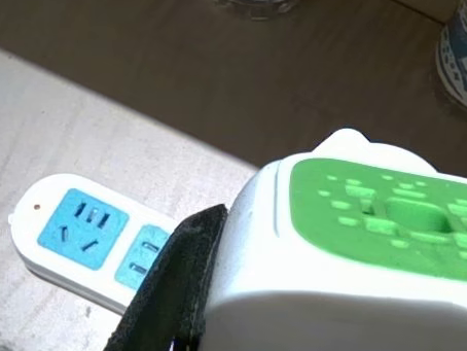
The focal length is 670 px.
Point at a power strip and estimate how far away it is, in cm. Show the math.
Location: (90, 238)
Edges: (60, 285), (108, 188)
Size in the image = sqrt((108 - 60)^2 + (285 - 188)^2) = 108 px
Real size ≈ 5.5 cm
Distance from the camera = focal length * real size / size in the image = 670 * 5.5 / 108 = 34.1 cm
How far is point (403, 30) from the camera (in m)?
0.445
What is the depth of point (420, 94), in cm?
43.2
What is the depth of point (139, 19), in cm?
41.1
